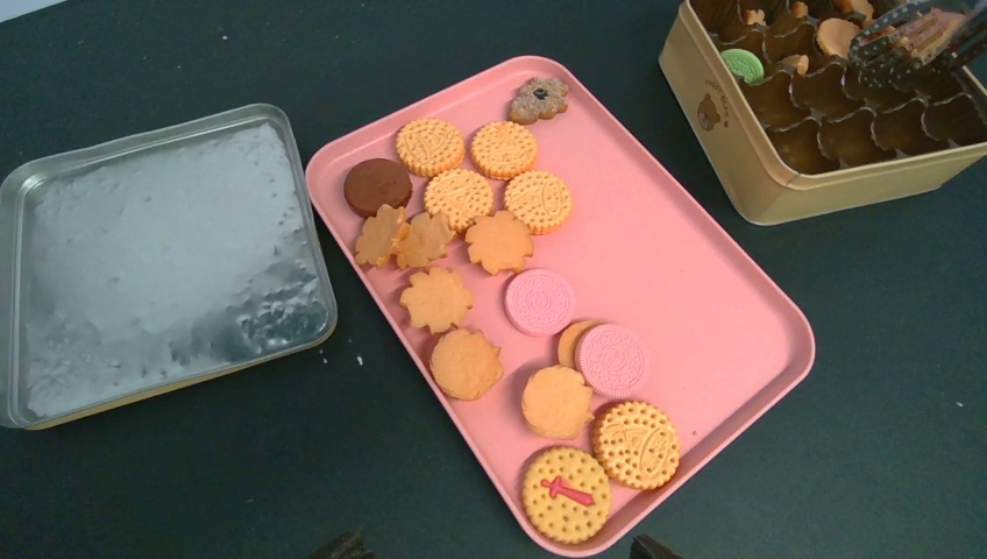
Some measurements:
Prompt: For the quickest grab of the green cookie at pixel (x=741, y=61), should the gripper parked at the left or right edge of the picture be used?
Response: Right

Prompt: If someone named the wrong side of the green cookie at pixel (x=741, y=61) for the orange cookie at pixel (x=430, y=139) from the camera's view, which side would a correction say: right or left?
Response: Left

